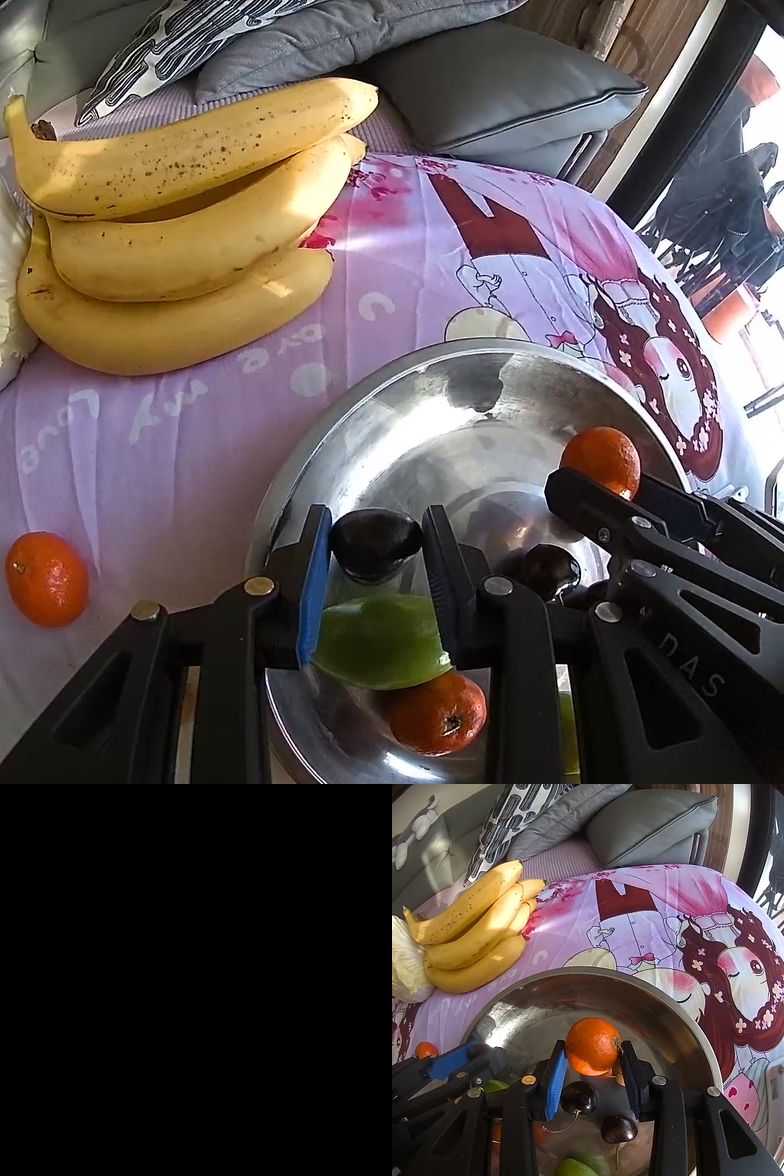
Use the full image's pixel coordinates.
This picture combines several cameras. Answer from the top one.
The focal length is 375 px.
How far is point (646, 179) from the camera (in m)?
0.525
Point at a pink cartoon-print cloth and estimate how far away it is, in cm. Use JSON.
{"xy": [160, 440], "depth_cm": 14.9}
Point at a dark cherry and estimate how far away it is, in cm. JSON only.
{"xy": [376, 541], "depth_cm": 10.2}
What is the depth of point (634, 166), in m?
0.526
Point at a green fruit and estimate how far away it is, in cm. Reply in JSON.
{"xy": [381, 643], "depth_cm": 10.8}
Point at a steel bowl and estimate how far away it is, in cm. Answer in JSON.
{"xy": [376, 403], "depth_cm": 14.3}
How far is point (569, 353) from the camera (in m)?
0.208
